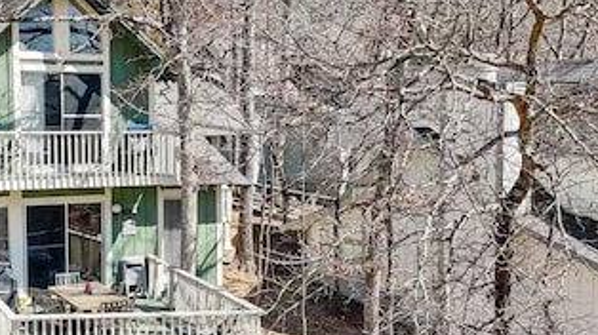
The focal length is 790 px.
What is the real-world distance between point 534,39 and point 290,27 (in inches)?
232

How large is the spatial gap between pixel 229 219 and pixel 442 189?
1258cm

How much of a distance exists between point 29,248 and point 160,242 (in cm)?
230

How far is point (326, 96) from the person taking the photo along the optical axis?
12090 mm

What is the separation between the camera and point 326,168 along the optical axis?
68.6 ft

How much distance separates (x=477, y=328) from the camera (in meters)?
8.18

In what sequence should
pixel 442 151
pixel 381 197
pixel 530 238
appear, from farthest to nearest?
pixel 530 238 → pixel 381 197 → pixel 442 151

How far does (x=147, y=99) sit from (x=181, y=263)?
2.89 m

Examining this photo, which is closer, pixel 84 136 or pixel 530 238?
pixel 84 136

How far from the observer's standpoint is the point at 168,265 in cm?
1343

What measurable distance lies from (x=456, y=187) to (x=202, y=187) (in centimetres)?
624

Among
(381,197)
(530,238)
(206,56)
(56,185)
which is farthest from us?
(206,56)

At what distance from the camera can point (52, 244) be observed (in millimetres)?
13207

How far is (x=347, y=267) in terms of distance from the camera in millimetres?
14059

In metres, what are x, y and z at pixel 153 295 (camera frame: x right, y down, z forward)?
(-2.49, 2.20, 13.28)

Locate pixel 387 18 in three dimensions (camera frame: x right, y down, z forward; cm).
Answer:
(114, -198, 1080)

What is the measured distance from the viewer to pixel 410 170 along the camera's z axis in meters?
16.8

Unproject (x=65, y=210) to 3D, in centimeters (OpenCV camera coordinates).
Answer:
(-402, 74, 1325)

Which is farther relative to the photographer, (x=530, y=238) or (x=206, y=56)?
(x=206, y=56)

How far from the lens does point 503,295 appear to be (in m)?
9.08

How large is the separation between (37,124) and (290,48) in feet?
14.3

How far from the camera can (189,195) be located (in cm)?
1291

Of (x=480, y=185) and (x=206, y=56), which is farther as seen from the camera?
(x=206, y=56)
